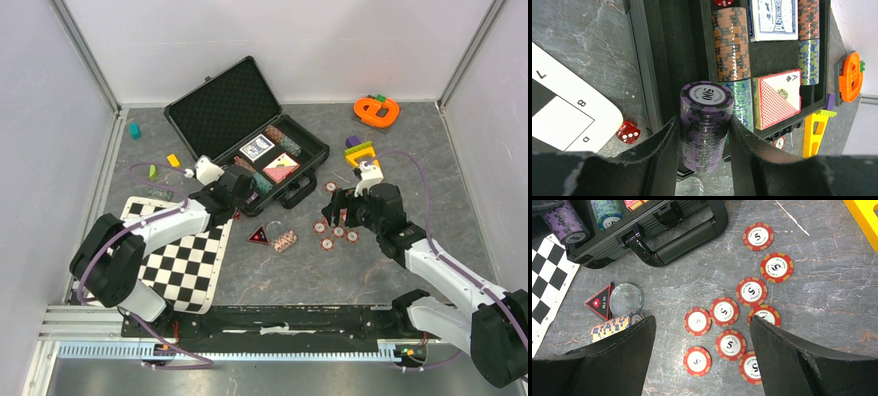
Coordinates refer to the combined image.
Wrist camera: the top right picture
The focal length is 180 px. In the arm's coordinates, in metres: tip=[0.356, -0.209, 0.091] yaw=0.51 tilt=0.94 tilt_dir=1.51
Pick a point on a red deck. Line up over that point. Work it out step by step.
Red deck: at (776, 98)
Going straight down, the gripper lands at: (705, 120)
Error right in the picture ≈ 0.121 m
Error up in the picture ≈ 0.007 m
Picture right, in the arm's axes = (cos(yaw), sin(yaw)) = (cos(0.51), sin(0.51)) = (0.873, 0.488)
Picture up, in the arm's axes = (-sin(yaw), cos(yaw)) = (-0.488, 0.873)
Move = error right × picture right + error up × picture up = 0.121 × (0.873, 0.488) + 0.007 × (-0.488, 0.873) = (0.102, 0.065) m
New position = tip + move = (0.356, -0.209) + (0.102, 0.065) = (0.458, -0.144) m
Distance to move = √(0.102² + 0.065²) = 0.121 m
Lined up already (within 0.02 m)? 0.121 ≥ 0.02, so no
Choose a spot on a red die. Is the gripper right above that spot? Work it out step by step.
Red die: at (628, 132)
Going straight down, the gripper lands at: (705, 120)
Error right in the picture ≈ -0.047 m
Error up in the picture ≈ -0.018 m
Picture right, in the arm's axes = (cos(yaw), sin(yaw)) = (cos(0.51), sin(0.51)) = (0.873, 0.488)
Picture up, in the arm's axes = (-sin(yaw), cos(yaw)) = (-0.488, 0.873)
Move = error right × picture right + error up × picture up = -0.047 × (0.873, 0.488) + (-0.018) × (-0.488, 0.873) = (-0.032, -0.039) m
New position = tip + move = (0.356, -0.209) + (-0.032, -0.039) = (0.324, -0.248) m
Distance to move = √((-0.032)² + (-0.039)²) = 0.050 m
Lined up (within 0.02 m)? 0.050 ≥ 0.02, so no
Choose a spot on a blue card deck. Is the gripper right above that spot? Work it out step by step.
Blue card deck: at (772, 18)
Going straight down, the gripper lands at: (705, 120)
Error right in the picture ≈ 0.110 m
Error up in the picture ≈ 0.105 m
Picture right, in the arm's axes = (cos(yaw), sin(yaw)) = (cos(0.51), sin(0.51)) = (0.873, 0.488)
Picture up, in the arm's axes = (-sin(yaw), cos(yaw)) = (-0.488, 0.873)
Move = error right × picture right + error up × picture up = 0.110 × (0.873, 0.488) + 0.105 × (-0.488, 0.873) = (0.045, 0.145) m
New position = tip + move = (0.356, -0.209) + (0.045, 0.145) = (0.401, -0.064) m
Distance to move = √(0.045² + 0.145²) = 0.152 m
Lined up (within 0.02 m)? 0.152 ≥ 0.02, so no
